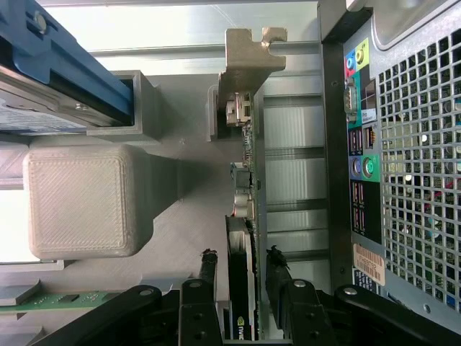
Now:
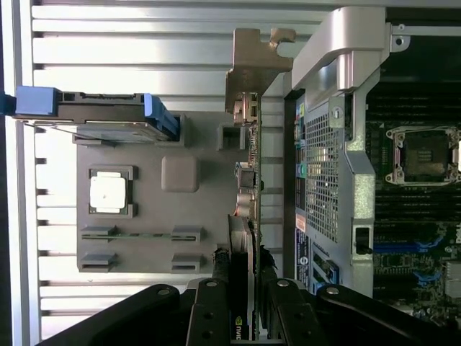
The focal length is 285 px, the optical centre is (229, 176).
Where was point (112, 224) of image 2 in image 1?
[34, 280]
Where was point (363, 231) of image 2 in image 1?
out of view
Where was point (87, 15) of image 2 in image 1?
out of view
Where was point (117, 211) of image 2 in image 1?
[38, 259]
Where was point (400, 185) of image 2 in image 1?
out of view
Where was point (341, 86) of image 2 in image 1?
out of view
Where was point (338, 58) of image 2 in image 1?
out of view
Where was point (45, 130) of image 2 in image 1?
out of view
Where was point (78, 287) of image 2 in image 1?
out of view
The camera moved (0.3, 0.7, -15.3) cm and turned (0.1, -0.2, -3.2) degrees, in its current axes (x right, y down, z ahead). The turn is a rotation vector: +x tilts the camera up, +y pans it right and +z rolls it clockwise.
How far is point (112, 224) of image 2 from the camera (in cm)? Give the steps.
Same point in image 1: (34, 280)
Lens distortion: small
Without the rotation = (34, 280) rotated by (-0.1, 0.2, 3.2) degrees = (30, 269)
Disparity in x = 30 - 112 = -82 px
Pixels from centre = 30 - 229 = -199 px
Depth = (focal length * move right - pixels from centre * move ahead) / disparity = (285 * 0.3 - (-199) * (-15.3)) / (-82) = (85.5 - 3044.7) / (-82) = -2959.2 / (-82) = 36.1 cm
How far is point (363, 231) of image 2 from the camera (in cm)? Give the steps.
Same point in image 1: out of view, so can't triangulate
Depth: about 20.5 cm
